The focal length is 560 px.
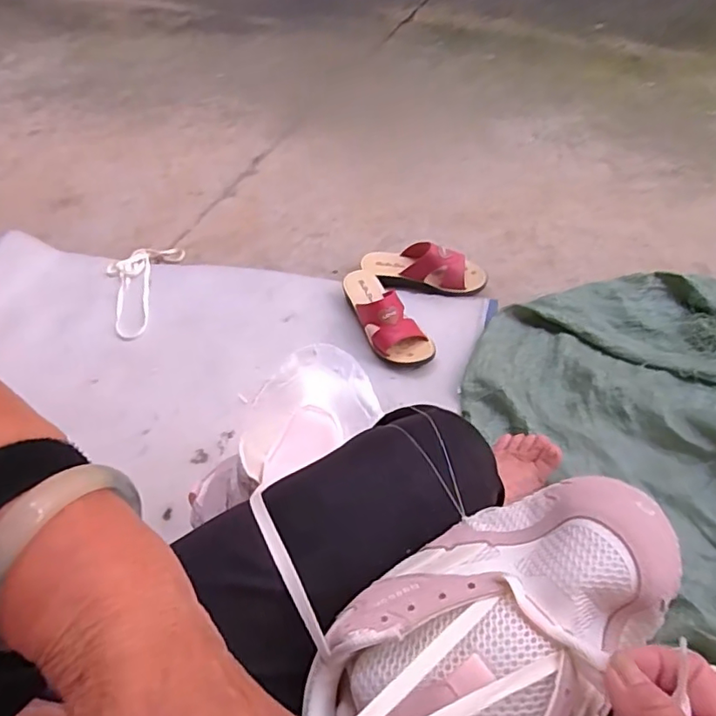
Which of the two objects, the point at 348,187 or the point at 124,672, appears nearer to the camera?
the point at 124,672

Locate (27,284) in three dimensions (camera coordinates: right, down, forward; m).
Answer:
(-0.694, -0.154, 1.167)

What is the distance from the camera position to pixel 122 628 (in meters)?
0.17

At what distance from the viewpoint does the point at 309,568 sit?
330 millimetres

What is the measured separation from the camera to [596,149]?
4.230ft

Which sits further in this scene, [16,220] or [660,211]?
[16,220]

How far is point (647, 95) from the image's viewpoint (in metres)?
1.44

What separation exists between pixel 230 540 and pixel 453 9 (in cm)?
200.2

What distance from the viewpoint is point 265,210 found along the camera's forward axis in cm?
121.6

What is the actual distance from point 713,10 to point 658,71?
38.4cm

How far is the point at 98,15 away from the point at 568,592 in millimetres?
2368

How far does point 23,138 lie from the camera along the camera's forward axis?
147.8 cm

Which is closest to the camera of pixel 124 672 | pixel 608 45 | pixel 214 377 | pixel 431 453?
pixel 124 672

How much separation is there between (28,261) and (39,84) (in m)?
0.80

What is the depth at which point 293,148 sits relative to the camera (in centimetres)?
134.6

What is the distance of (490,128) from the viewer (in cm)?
139.9

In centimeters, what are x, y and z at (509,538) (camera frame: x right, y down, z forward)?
(8.8, 10.5, 32.3)

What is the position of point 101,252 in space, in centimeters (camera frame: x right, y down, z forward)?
(-55.1, -22.7, 119.4)

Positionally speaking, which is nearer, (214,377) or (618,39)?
(214,377)

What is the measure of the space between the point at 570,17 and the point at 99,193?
1.44 m

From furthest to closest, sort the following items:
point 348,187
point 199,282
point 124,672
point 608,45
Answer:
point 608,45
point 348,187
point 199,282
point 124,672

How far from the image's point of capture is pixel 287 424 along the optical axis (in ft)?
1.95

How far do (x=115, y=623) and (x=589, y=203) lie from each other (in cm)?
119.5
